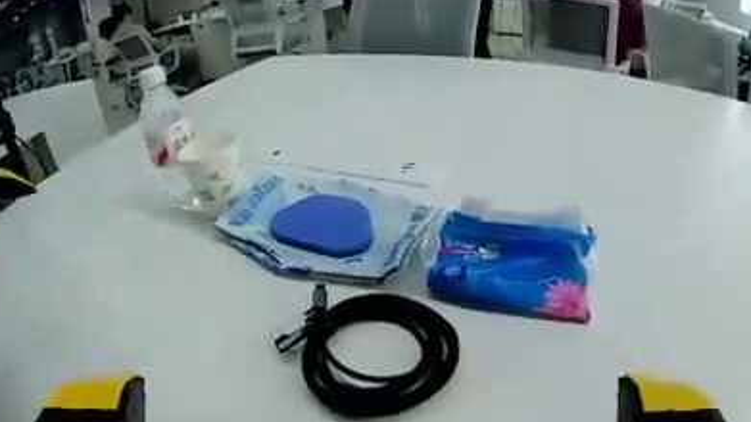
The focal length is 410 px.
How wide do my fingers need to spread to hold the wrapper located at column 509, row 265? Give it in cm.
Just about 7.9 centimetres.
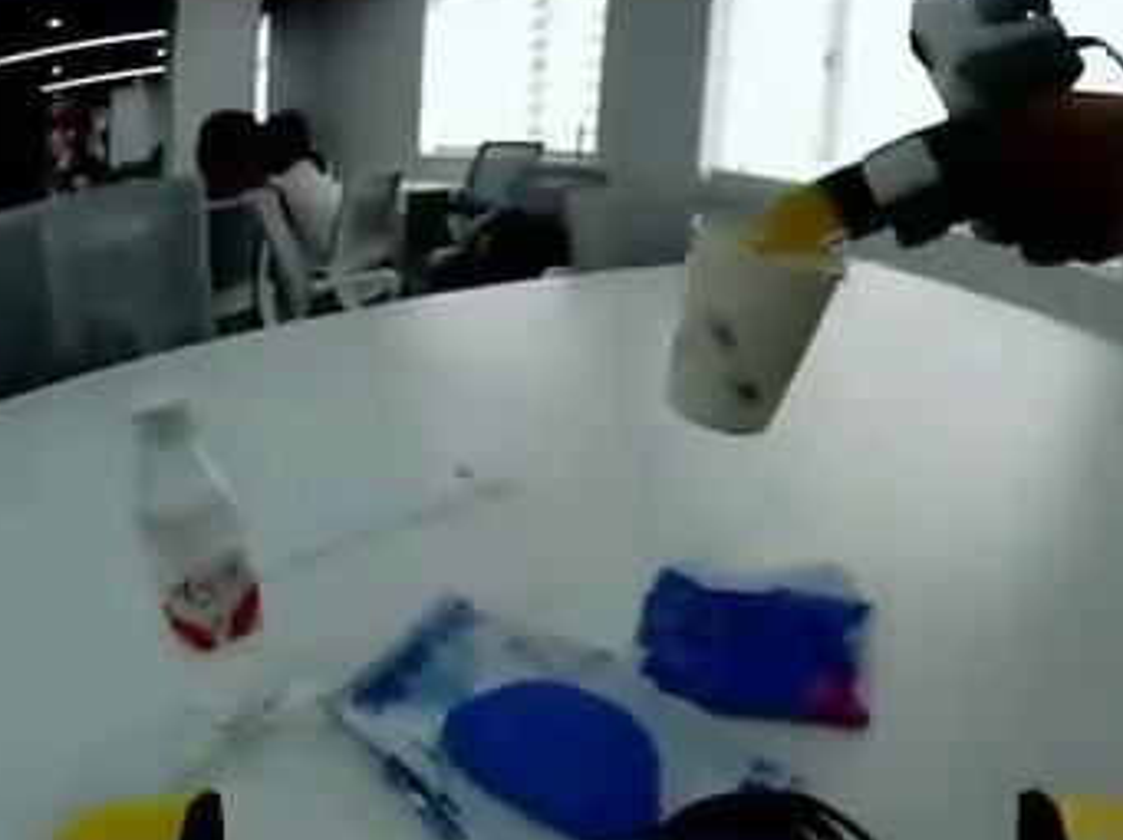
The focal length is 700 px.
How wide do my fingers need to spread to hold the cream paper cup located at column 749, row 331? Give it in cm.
Just about 5.9 centimetres.
